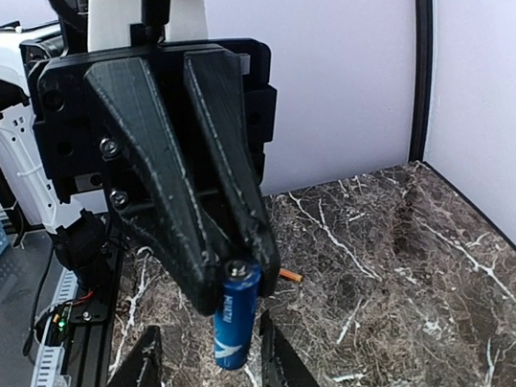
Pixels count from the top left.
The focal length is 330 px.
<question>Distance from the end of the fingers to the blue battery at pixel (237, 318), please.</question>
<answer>about 29 mm</answer>
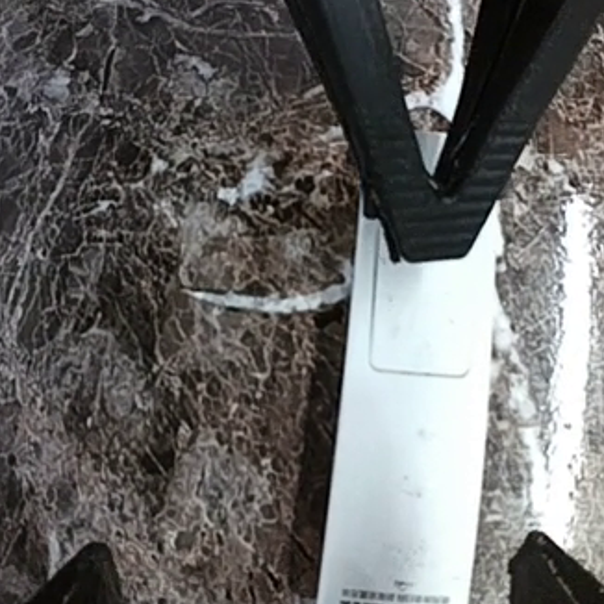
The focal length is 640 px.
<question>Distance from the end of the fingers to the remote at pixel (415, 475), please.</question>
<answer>about 51 mm</answer>
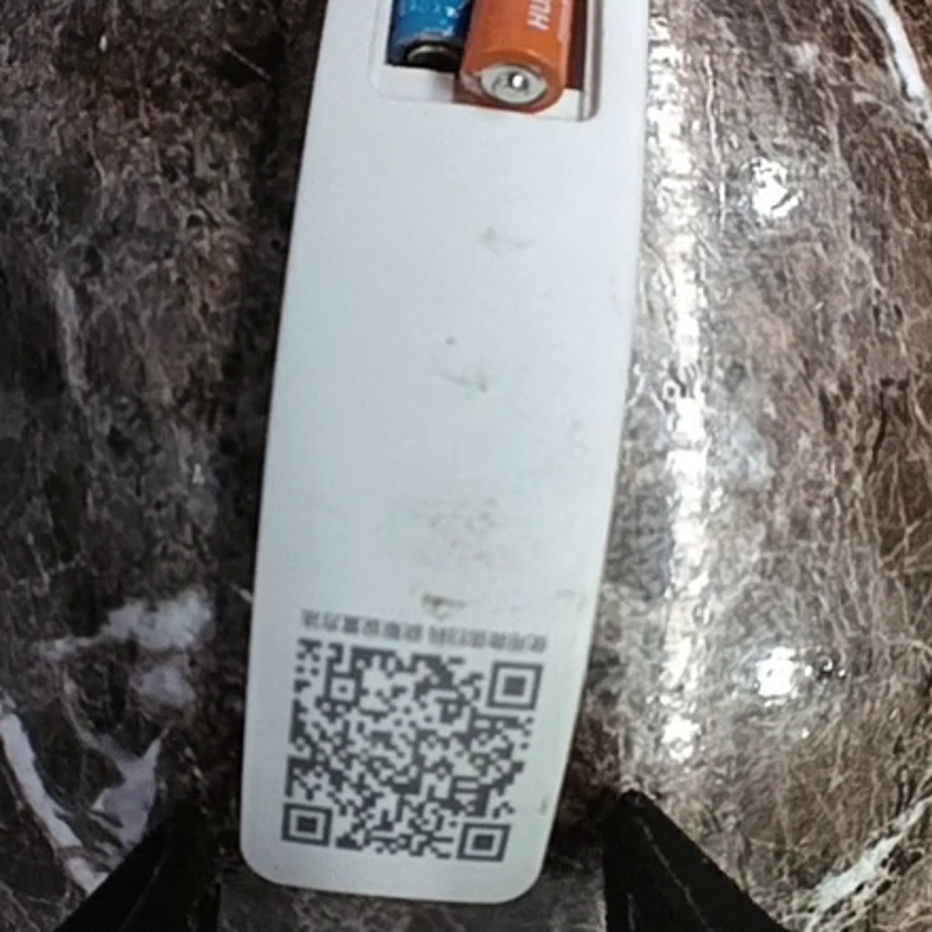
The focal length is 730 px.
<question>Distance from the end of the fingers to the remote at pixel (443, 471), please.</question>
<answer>about 57 mm</answer>
